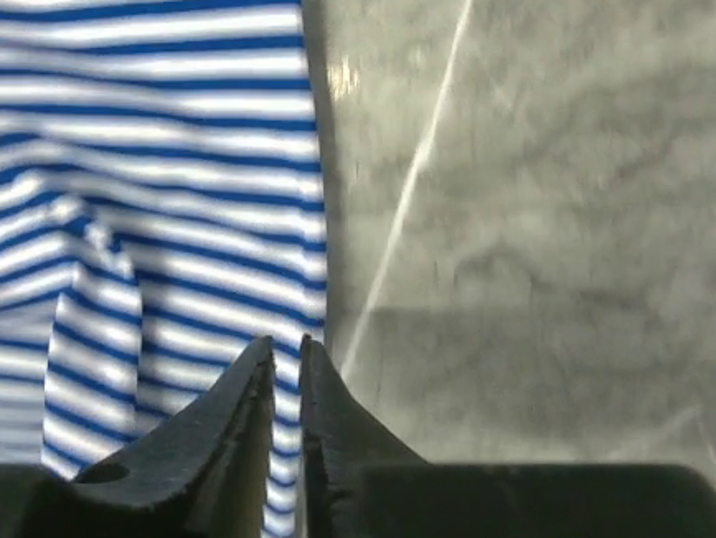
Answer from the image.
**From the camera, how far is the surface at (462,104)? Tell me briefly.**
It's 15.7 cm away.

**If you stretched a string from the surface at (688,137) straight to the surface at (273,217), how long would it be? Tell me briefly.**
Just about 9.9 cm.

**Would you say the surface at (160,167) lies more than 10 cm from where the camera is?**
Yes

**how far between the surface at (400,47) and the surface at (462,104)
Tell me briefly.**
I'd say 2.0 cm.

